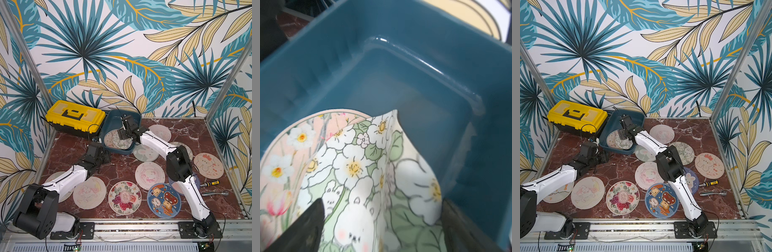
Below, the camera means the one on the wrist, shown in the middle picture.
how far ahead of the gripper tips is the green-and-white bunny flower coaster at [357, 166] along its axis About 6.6 cm.
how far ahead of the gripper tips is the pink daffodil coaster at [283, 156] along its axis About 7.6 cm.
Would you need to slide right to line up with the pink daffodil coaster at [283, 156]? No.
